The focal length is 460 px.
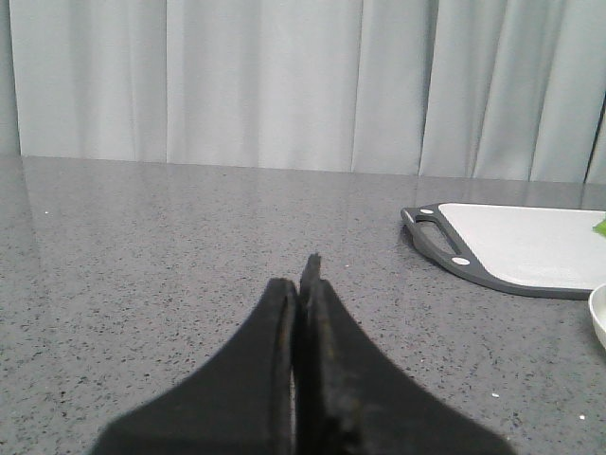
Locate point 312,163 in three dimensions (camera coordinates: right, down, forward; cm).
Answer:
(1.6, -7.4, 80.0)

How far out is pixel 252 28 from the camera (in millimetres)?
734

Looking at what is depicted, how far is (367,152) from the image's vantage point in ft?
2.593

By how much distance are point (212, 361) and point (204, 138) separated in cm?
74.4

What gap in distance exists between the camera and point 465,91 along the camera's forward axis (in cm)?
75.3

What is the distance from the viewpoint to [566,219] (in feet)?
1.886

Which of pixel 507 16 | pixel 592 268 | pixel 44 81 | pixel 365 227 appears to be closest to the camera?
pixel 592 268

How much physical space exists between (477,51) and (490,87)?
0.062 m

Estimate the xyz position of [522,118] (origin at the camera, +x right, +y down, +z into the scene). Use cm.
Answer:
(36.2, -14.5, 77.5)

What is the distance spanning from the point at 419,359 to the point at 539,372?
0.235 ft

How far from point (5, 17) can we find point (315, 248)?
650 mm

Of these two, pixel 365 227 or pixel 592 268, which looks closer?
pixel 592 268

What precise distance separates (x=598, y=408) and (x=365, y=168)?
1.882ft

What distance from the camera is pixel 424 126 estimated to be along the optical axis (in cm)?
77.5

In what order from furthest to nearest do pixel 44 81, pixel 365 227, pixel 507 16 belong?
pixel 44 81
pixel 507 16
pixel 365 227

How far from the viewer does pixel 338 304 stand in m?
0.107

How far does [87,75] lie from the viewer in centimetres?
76.0

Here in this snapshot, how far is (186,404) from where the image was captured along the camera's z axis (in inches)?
2.49

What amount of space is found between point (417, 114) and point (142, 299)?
562 mm

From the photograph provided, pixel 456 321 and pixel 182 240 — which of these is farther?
pixel 182 240

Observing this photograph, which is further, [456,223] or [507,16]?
[507,16]

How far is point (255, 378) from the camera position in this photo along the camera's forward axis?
0.072 m

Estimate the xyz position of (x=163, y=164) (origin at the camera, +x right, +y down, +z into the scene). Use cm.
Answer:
(-24.2, -7.2, 80.3)
